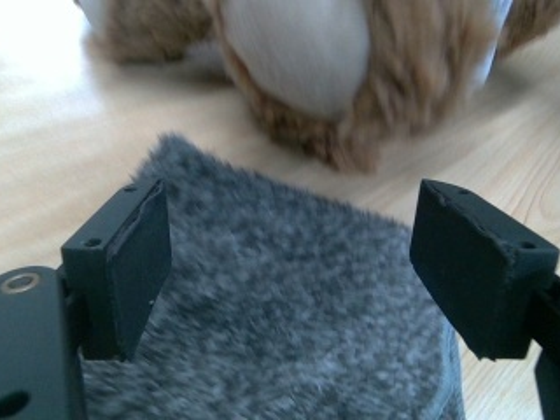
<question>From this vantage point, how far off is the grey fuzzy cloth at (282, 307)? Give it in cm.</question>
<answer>That's 14.2 cm.</answer>
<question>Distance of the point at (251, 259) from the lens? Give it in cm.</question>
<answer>I'd estimate 15.0 cm.</answer>
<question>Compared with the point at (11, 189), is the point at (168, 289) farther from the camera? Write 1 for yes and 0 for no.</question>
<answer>0</answer>
